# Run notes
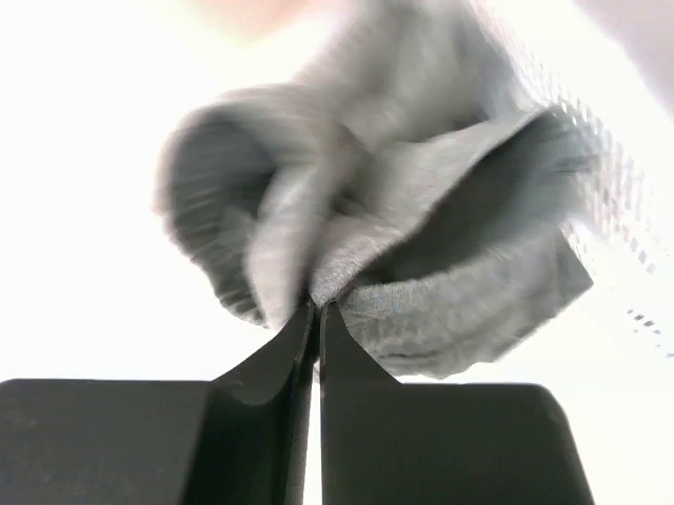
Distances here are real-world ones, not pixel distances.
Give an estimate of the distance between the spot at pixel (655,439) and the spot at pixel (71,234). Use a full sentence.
The distance separating the spot at pixel (655,439) and the spot at pixel (71,234) is roughly 603 millimetres.
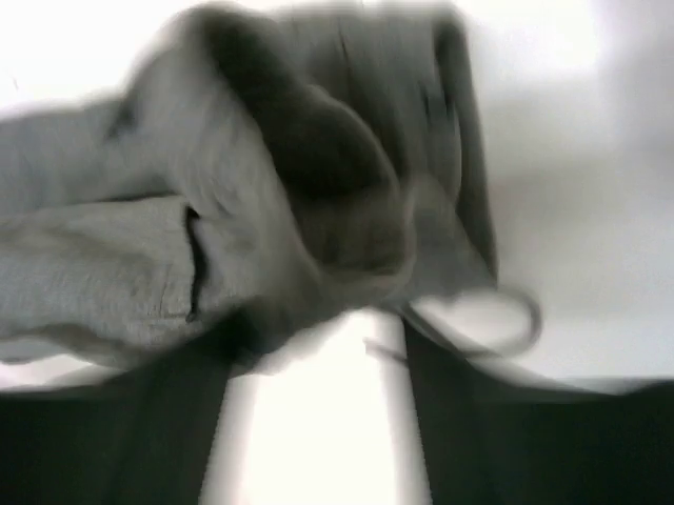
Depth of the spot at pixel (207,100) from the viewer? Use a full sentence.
Looking through the camera, the spot at pixel (207,100) is about 153 millimetres away.
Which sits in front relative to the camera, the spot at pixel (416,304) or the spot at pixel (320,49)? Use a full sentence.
Of the spot at pixel (320,49) and the spot at pixel (416,304), the one nearer the lens is the spot at pixel (320,49).
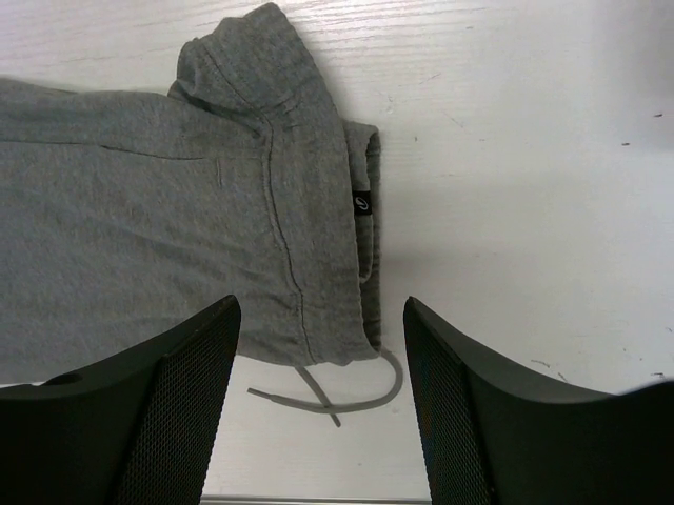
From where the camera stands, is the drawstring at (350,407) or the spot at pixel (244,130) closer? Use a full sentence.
Between the spot at pixel (244,130) and the drawstring at (350,407), the nearer to the camera turns out to be the spot at pixel (244,130).
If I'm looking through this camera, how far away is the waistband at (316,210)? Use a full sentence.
The distance from the camera to the waistband at (316,210) is 254 millimetres.
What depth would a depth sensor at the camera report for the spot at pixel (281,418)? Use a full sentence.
In camera coordinates, the spot at pixel (281,418) has a depth of 351 millimetres.
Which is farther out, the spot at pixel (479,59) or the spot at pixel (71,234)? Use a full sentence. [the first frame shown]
Of the spot at pixel (479,59) and the spot at pixel (71,234), the camera is farther from the spot at pixel (71,234).
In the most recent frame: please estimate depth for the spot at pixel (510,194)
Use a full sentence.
Relative to the camera, the spot at pixel (510,194) sits at a depth of 266 millimetres.
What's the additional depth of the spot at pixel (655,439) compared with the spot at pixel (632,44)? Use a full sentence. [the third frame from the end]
From the viewpoint, the spot at pixel (655,439) is farther than the spot at pixel (632,44) by approximately 97 millimetres.
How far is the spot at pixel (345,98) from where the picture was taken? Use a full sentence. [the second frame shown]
Seen from the camera, the spot at pixel (345,98) lies at a depth of 206 millimetres.
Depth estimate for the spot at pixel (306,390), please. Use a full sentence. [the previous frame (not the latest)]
The depth of the spot at pixel (306,390) is 364 millimetres.
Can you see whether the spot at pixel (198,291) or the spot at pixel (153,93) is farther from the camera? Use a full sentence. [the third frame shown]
Of the two, the spot at pixel (198,291) and the spot at pixel (153,93), the farther is the spot at pixel (198,291).
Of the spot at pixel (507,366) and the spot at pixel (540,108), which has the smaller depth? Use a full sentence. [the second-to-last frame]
Looking at the spot at pixel (507,366) and the spot at pixel (540,108), what sits nearer the lens is the spot at pixel (540,108).
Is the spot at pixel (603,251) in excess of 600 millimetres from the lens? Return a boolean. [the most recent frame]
false
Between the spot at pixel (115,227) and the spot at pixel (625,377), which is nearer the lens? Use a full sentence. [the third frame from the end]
Comparing how far the spot at pixel (625,377) and the spot at pixel (115,227) are from the camera, the nearer is the spot at pixel (625,377).
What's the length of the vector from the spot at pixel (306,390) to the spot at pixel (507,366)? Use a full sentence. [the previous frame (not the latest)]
A straight line from the spot at pixel (306,390) to the spot at pixel (507,366) would be 171 millimetres long.
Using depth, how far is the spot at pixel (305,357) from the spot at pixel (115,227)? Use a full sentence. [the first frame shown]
The straight-line distance between the spot at pixel (305,357) and the spot at pixel (115,227) is 491 millimetres.
